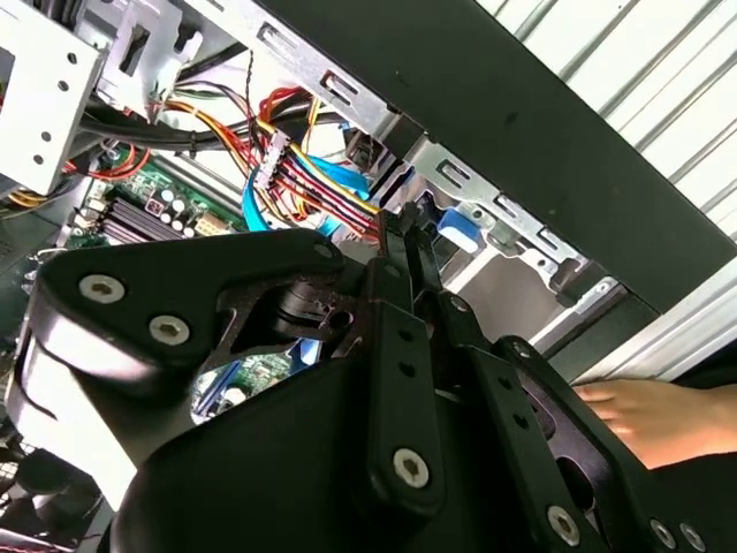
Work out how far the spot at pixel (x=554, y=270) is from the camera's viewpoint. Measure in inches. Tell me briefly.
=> It's 7.4 inches away.
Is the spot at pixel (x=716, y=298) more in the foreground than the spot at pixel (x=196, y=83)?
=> no
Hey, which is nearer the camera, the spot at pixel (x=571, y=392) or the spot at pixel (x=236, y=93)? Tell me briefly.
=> That's the spot at pixel (x=571, y=392).
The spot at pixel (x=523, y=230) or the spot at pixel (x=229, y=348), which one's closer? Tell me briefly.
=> The spot at pixel (x=229, y=348) is in front.
